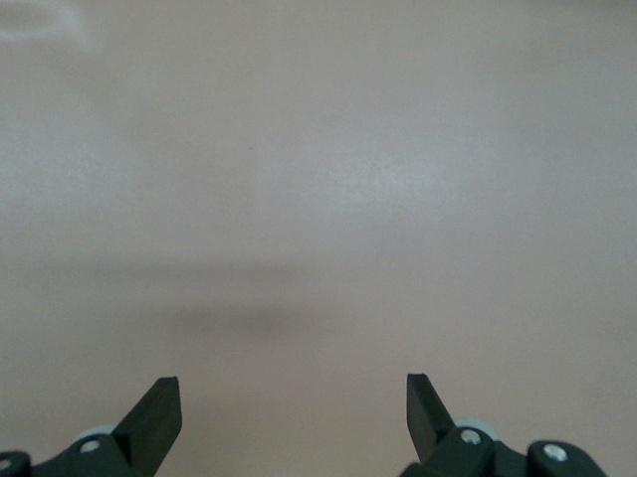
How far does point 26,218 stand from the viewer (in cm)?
64.7

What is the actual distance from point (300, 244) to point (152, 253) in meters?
0.250

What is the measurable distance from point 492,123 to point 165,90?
539 millimetres

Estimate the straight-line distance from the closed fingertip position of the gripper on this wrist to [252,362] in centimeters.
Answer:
52.9

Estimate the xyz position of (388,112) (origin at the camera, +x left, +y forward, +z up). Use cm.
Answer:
(-11.1, 62.8, 20.8)

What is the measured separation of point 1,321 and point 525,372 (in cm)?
90.5

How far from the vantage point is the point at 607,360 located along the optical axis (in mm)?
652

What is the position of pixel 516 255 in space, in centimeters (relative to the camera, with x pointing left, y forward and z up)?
(-32.7, 64.2, -2.7)

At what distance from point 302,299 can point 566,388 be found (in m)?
0.481

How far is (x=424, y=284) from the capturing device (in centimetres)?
64.7

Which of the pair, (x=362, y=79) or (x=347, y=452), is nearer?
(x=362, y=79)

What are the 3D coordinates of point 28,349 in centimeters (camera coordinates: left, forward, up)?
(50.7, 66.1, -19.0)

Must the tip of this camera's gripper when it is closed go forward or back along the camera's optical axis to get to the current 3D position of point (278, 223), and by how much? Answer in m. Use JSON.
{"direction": "forward", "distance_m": 0.479}

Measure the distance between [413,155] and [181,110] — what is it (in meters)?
0.389

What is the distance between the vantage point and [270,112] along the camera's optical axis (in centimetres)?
63.0

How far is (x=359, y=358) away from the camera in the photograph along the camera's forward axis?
65.7cm

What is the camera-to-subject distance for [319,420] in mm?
665

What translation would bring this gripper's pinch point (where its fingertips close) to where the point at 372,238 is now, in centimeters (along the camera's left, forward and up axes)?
(-9.7, 47.9, 6.3)

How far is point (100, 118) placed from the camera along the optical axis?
24.98 inches

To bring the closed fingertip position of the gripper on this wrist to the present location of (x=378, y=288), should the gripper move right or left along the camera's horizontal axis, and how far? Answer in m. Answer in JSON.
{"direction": "right", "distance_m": 0.108}

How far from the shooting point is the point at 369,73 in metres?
0.624

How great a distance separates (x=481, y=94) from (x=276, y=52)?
1.120 feet

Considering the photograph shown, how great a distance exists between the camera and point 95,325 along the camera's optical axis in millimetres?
658

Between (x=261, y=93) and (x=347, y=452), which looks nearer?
(x=261, y=93)
